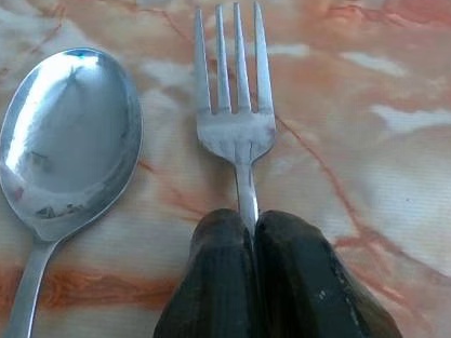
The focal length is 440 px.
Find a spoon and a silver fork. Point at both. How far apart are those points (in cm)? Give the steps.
Spoon: at (71, 130), depth ≈ 12.4 cm
Silver fork: at (240, 137), depth ≈ 13.6 cm
Difference across the image ≈ 4.9 cm
Depth difference = 13.6 - 12.4 = 1.2 cm
Straight-line distance = √(difference across the image² + depth difference²) = √(4.9² + 1.2²) = 5.0 cm
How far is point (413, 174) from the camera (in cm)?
13.1
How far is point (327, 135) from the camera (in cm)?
14.0
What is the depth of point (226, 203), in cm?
12.5
